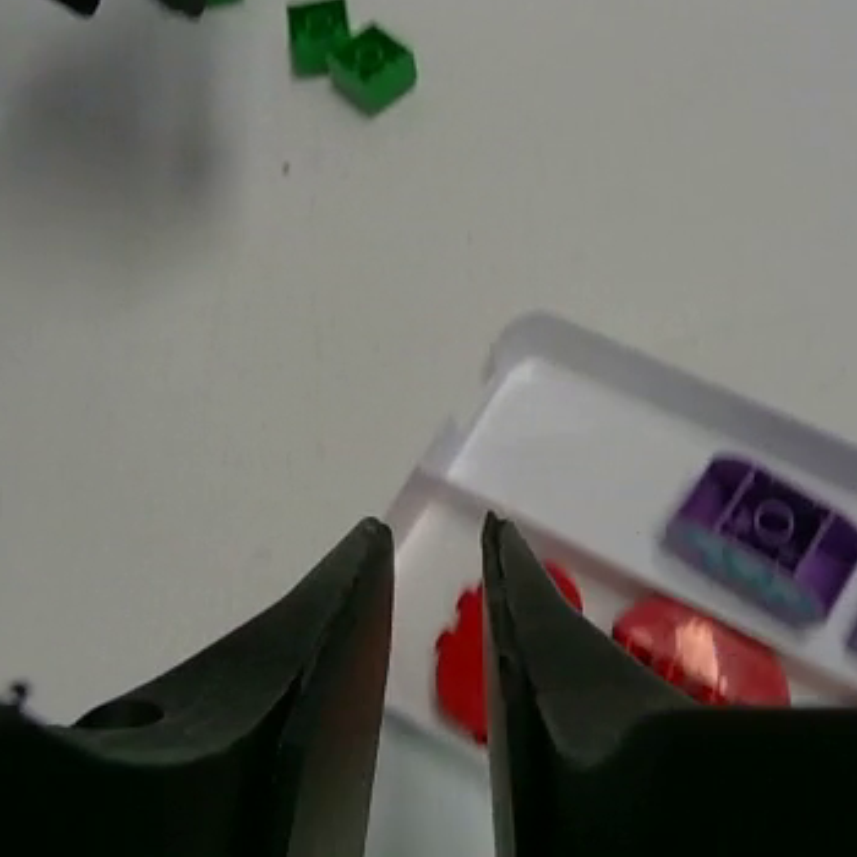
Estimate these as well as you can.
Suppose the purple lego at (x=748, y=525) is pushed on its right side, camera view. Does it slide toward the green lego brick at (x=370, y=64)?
yes
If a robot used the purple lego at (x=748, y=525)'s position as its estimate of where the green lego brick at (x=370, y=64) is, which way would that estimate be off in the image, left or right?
right
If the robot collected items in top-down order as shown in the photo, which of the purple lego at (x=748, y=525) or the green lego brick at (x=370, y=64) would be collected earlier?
the green lego brick
